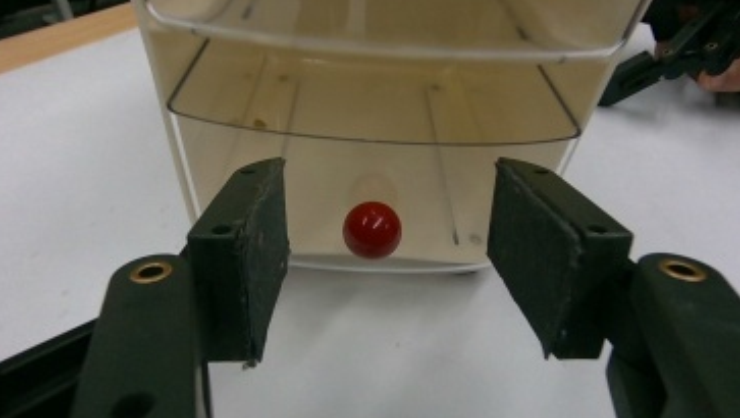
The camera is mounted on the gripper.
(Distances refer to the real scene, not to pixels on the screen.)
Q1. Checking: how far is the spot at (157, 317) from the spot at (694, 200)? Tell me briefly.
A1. Around 28.1 cm.

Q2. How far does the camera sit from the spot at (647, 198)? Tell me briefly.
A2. About 24.5 cm.

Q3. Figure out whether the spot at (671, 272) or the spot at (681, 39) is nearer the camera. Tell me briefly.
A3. the spot at (671, 272)

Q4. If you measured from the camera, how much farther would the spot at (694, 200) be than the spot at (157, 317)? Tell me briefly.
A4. It's 18.5 cm farther away.

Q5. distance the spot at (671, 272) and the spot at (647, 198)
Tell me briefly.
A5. I get 20.1 cm.

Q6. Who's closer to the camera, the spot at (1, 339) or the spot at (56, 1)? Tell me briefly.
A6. The spot at (1, 339), by the look of it.

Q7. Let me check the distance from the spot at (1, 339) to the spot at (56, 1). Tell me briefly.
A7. My estimate is 201.7 cm.

